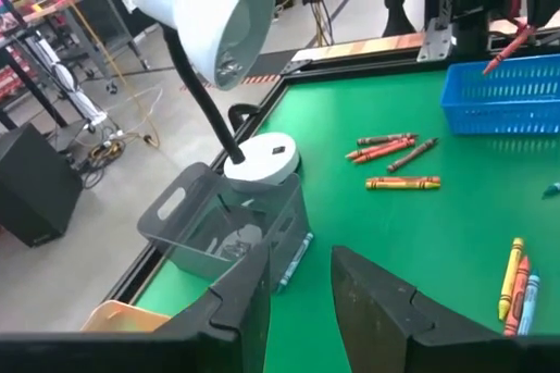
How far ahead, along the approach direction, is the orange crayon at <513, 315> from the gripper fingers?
About 15.5 centimetres, forward only.
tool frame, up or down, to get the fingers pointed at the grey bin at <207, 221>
It's down.
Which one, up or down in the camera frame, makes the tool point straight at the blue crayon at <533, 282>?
Should be down.
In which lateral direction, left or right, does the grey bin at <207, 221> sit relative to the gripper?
Pretty sure it's left.
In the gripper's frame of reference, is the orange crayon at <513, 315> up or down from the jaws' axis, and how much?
Moving 14.4 centimetres down aligns it.
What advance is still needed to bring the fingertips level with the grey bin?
Close to 40.3 centimetres.
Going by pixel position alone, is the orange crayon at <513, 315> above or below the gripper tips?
In the shot, the orange crayon at <513, 315> is below the gripper tips.
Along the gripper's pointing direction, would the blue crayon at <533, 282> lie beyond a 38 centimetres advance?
Nope.
